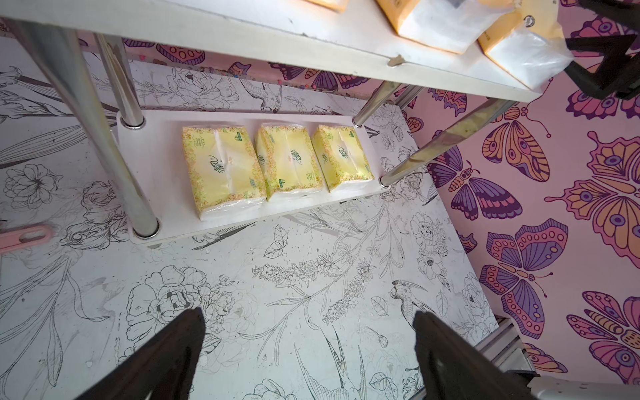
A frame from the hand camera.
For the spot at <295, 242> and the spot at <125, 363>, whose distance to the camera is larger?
The spot at <295, 242>
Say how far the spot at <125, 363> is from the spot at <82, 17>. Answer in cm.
10.3 cm
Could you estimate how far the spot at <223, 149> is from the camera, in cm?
33.1 cm
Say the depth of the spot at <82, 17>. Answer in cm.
7.4 cm
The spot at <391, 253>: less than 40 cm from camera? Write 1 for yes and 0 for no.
0
